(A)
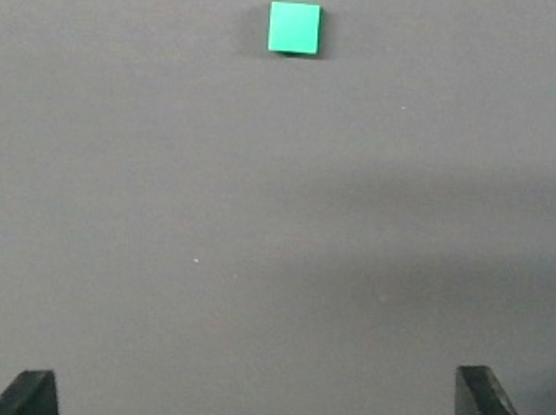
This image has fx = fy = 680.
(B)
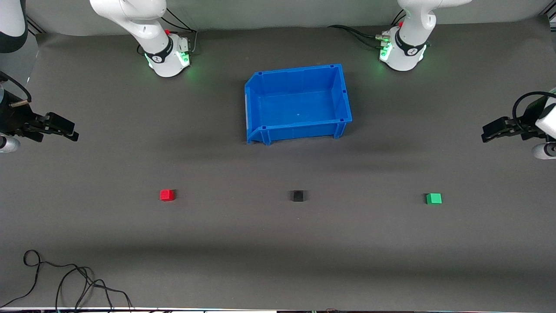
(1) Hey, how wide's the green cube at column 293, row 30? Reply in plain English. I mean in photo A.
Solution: Probably around 0.038 m.
